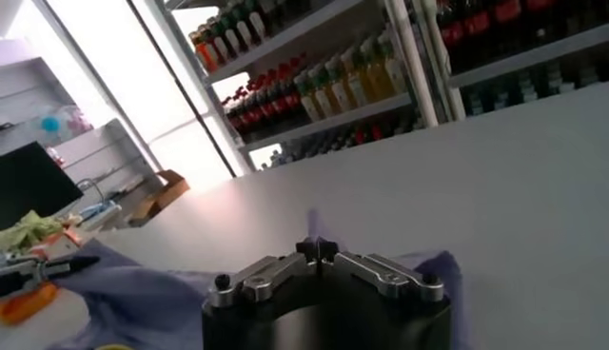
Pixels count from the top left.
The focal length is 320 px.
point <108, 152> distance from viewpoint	315.2 cm
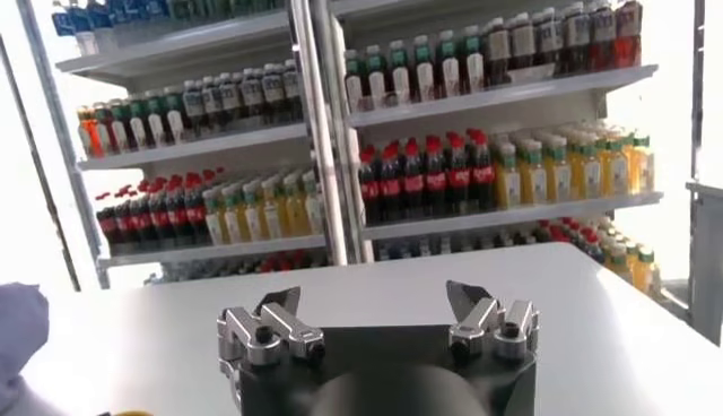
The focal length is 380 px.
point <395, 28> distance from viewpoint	136.3 cm
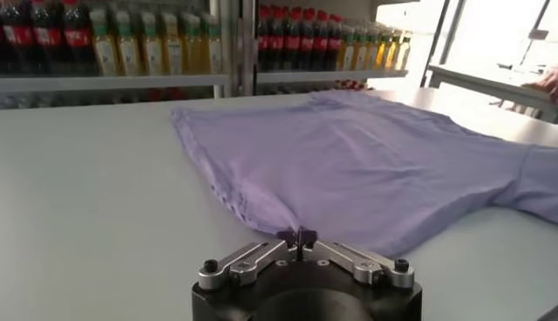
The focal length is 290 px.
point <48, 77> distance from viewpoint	87.9 cm
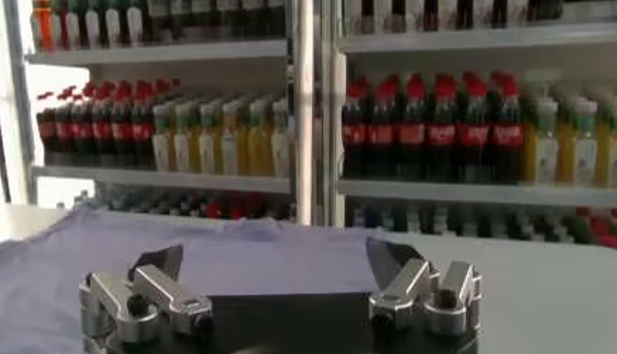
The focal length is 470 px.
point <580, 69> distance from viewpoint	92.4 cm
